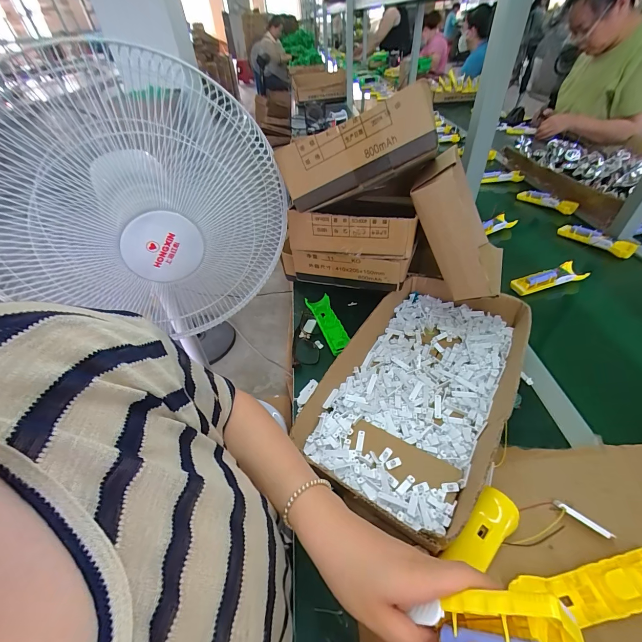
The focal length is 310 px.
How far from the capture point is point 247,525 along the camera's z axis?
245 millimetres

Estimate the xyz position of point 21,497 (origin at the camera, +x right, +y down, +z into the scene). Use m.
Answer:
(-0.146, 0.086, 0.151)

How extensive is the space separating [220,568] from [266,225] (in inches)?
18.59

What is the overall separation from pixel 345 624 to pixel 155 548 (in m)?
0.279

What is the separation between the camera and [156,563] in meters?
0.176

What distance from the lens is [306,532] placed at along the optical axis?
0.901 feet

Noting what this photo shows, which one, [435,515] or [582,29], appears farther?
[582,29]

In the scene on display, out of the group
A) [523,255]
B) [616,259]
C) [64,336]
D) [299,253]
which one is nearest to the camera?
[64,336]

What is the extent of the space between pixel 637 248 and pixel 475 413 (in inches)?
27.13

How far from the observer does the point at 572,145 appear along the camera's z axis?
1141 mm

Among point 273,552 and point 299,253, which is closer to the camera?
point 273,552

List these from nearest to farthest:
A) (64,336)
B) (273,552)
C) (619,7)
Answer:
(64,336)
(273,552)
(619,7)

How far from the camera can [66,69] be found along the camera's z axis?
1.226ft

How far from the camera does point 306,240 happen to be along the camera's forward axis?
1.751ft

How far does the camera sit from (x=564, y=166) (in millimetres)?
1103

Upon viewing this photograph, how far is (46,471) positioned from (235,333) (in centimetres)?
139.7

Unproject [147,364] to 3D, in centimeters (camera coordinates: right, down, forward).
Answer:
(-13.7, 3.4, 24.4)

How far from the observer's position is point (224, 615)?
0.652ft

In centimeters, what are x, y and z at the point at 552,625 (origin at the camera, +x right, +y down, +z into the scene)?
(15.6, 20.6, 20.9)

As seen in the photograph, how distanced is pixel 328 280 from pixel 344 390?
0.723 feet

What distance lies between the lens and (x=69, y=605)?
145mm

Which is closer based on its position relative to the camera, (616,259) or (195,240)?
(195,240)

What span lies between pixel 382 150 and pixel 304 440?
408 millimetres
